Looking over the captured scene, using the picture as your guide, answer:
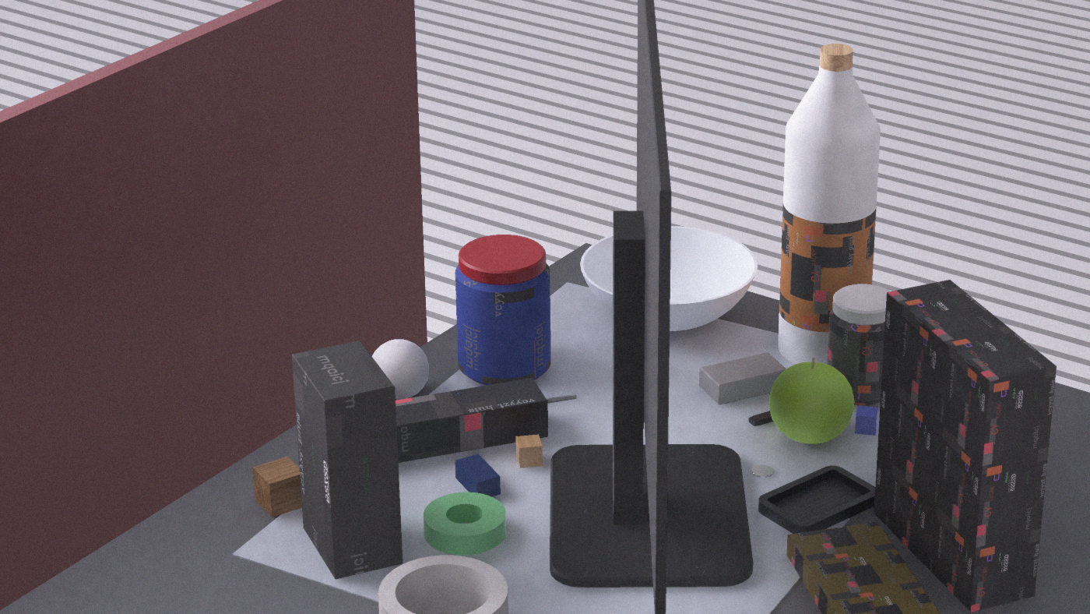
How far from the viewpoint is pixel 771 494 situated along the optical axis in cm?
212.3

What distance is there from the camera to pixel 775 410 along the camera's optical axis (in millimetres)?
2200

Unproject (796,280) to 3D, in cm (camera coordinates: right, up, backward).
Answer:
(24.0, 2.6, -231.8)

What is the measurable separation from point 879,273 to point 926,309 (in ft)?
7.413

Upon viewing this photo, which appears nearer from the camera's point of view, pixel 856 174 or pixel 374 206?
pixel 856 174

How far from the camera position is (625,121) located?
4849 mm

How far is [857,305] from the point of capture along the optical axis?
2.247m

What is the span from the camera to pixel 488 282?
227.1 cm

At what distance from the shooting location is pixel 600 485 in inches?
84.29

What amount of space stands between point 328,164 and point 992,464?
0.927 m

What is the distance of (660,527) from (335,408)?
320 millimetres

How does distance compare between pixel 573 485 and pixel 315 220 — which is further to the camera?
pixel 315 220

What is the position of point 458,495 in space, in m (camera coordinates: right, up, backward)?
(-0.075, -0.164, -2.112)

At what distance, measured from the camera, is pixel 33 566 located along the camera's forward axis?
2.369 metres

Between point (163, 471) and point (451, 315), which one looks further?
point (451, 315)

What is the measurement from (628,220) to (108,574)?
52.8 centimetres

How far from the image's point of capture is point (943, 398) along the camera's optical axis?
77.08 inches
